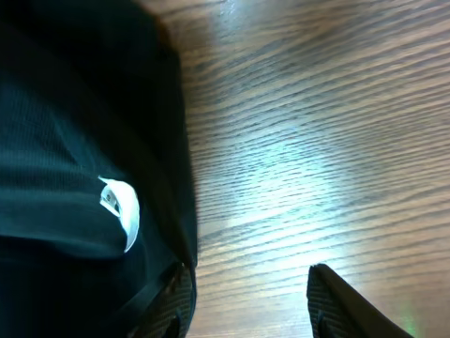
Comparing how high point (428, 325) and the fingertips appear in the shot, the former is lower.
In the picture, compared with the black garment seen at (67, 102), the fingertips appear lower.
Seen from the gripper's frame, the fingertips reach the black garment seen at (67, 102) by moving 7.9cm left, 4.2cm up and 6.0cm forward.
